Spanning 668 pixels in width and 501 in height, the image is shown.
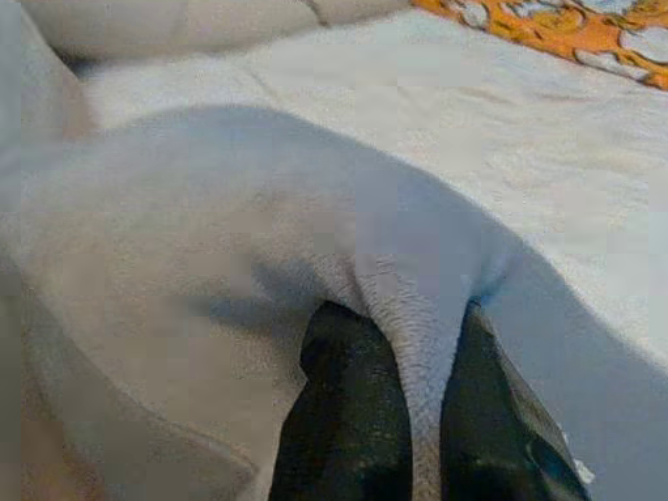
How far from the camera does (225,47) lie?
94.0 centimetres

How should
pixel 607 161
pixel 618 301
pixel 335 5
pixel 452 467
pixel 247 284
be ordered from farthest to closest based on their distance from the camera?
pixel 335 5 → pixel 607 161 → pixel 618 301 → pixel 247 284 → pixel 452 467

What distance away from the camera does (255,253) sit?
0.102 meters

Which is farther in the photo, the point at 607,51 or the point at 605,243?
the point at 607,51

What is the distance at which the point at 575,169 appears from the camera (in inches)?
23.30

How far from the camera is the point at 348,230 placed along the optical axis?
0.085 m

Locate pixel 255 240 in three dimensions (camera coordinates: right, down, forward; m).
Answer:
(-0.015, -0.002, 0.104)

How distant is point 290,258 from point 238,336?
29mm

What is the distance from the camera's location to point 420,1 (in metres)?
1.106

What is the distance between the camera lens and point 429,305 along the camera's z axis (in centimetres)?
7.2

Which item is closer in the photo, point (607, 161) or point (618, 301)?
point (618, 301)

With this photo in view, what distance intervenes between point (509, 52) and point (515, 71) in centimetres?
7.6

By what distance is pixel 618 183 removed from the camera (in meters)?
0.565

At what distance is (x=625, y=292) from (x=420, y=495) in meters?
0.432

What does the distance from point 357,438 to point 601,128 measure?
2.348ft

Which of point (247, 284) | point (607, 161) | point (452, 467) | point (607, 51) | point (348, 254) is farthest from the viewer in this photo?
point (607, 51)

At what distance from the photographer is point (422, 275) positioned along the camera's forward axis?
0.076 m

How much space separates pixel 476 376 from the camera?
0.217 ft

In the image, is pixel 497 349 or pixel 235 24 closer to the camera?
pixel 497 349

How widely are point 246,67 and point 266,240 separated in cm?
83.9

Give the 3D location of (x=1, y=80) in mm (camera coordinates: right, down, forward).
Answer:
(-288, -147, 486)

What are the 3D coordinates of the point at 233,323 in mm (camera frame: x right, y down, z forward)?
(-21, 16, 112)

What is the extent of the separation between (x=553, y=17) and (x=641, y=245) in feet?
2.201
